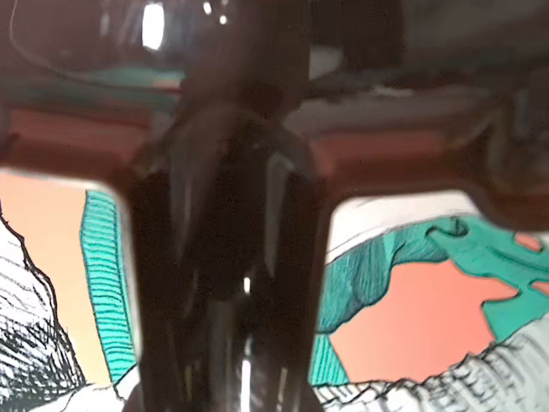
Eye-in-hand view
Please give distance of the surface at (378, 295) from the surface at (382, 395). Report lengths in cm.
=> 8 cm
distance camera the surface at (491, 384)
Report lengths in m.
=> 0.45 m
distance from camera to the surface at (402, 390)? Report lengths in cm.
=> 43 cm
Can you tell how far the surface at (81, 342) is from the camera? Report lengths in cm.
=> 38 cm
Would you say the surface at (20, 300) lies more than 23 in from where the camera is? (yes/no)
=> no
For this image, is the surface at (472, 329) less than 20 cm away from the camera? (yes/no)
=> no
